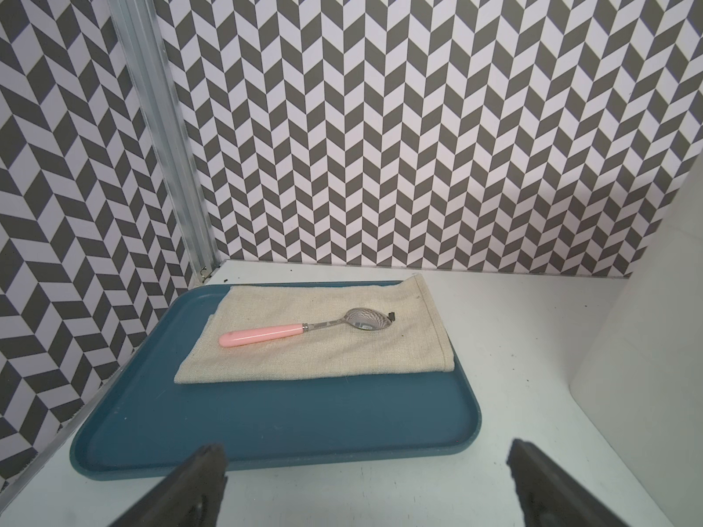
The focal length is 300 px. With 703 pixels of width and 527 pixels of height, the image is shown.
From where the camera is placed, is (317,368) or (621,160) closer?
(317,368)

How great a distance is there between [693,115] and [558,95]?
180 mm

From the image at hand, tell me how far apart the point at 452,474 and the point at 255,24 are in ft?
1.604

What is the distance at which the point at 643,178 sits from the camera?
433 millimetres

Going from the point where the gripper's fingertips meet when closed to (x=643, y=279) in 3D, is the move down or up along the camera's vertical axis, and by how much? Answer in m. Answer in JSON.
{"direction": "up", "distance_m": 0.045}

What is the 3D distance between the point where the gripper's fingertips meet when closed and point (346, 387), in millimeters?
184

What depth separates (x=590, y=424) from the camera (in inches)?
9.59

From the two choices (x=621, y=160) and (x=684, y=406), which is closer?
(x=684, y=406)

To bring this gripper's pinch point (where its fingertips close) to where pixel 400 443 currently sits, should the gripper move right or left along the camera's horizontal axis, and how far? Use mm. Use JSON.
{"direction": "right", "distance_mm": 38}

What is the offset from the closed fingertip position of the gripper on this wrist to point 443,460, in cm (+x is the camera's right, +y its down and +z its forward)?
(6.9, 8.5, 12.4)

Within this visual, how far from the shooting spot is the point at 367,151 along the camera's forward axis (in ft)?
1.441

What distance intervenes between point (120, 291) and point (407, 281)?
14.13 inches

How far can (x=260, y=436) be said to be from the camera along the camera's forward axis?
229mm

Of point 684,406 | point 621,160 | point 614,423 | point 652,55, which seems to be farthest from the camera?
point 621,160

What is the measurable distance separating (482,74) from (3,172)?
19.70 inches

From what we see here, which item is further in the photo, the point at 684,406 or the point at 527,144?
the point at 527,144

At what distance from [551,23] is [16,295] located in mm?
611

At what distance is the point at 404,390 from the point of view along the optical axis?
26.7 centimetres

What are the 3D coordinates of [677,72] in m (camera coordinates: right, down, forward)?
(0.402, -0.222, 0.376)

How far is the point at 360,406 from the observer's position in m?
0.253

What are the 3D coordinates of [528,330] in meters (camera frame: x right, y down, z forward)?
(0.212, 0.075, 0.349)

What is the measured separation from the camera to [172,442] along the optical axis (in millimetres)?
226

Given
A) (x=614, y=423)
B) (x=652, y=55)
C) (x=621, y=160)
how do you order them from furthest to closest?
(x=621, y=160)
(x=652, y=55)
(x=614, y=423)

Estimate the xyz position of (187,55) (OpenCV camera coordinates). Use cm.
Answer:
(-20.9, -24.7, 39.3)

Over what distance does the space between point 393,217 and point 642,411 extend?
352 mm

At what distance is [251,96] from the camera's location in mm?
412

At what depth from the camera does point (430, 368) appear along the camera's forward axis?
274 mm
